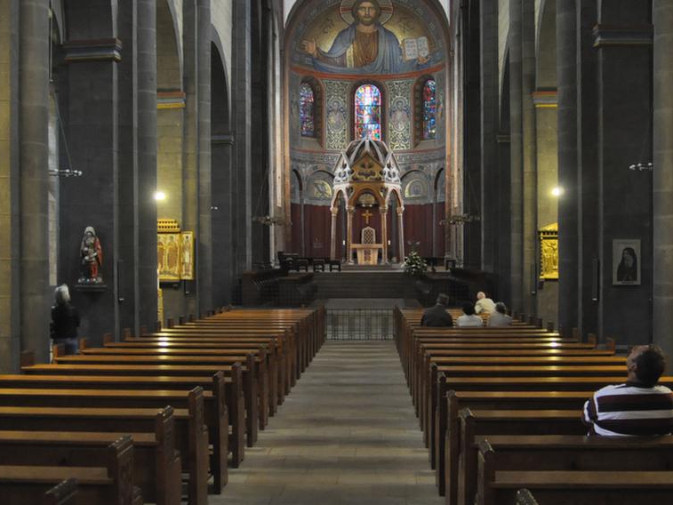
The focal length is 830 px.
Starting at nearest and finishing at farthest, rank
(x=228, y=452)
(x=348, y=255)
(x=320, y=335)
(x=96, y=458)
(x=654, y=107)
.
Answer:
(x=96, y=458) → (x=228, y=452) → (x=654, y=107) → (x=320, y=335) → (x=348, y=255)

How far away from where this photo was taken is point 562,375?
770 centimetres

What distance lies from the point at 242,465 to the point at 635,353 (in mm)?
3802

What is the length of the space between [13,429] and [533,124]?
17136 millimetres

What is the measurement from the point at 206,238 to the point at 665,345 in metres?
12.9

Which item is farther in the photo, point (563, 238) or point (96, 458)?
point (563, 238)

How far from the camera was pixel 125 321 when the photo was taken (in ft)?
48.3

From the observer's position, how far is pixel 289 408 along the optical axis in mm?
10279

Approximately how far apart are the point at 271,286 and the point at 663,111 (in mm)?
17895

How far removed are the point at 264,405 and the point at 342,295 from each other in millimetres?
22110

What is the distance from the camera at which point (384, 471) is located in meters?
7.03

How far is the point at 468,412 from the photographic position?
471cm

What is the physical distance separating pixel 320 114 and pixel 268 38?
12.0 m

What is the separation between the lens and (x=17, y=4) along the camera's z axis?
1031 cm

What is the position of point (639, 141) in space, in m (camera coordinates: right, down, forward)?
(4.88, -1.78, 13.47)

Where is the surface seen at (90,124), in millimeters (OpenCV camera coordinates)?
(-4228, -2206, 14169)

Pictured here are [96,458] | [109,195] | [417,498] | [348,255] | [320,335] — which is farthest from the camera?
[348,255]

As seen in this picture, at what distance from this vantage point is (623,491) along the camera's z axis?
375 cm

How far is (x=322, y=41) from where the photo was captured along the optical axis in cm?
4674

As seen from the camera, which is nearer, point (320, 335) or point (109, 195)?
point (109, 195)

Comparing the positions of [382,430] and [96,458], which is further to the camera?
[382,430]

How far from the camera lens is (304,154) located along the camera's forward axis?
4672 centimetres

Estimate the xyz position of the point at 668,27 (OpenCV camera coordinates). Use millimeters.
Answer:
(4068, -2758, 10239)
